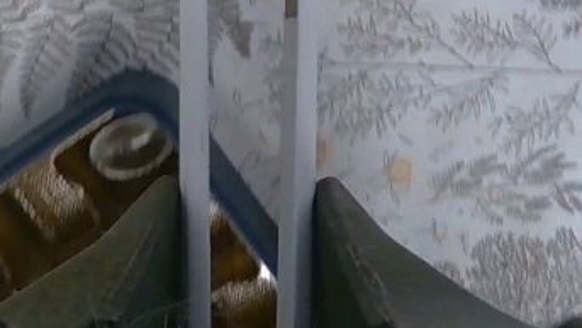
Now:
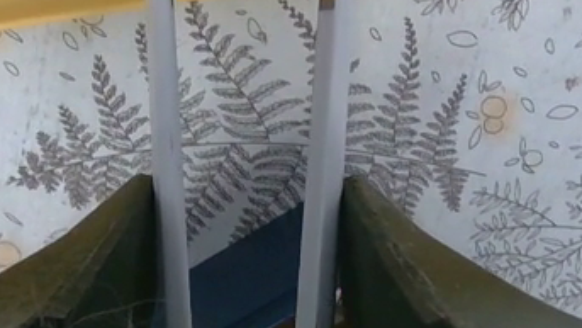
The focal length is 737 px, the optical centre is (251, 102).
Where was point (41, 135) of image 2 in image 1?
out of view
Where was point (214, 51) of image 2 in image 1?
out of view
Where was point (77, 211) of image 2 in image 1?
out of view
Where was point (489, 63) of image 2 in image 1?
out of view
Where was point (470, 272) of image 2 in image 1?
on the gripper
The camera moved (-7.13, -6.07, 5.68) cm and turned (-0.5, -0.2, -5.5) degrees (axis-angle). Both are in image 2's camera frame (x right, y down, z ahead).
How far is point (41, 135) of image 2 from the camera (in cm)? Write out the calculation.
Match in image 1: out of view, so can't triangulate
Depth by eye ≈ 24.9 cm
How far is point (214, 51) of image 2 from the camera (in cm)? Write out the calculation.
Match in image 1: out of view, so can't triangulate
Depth by eye ≈ 24.5 cm
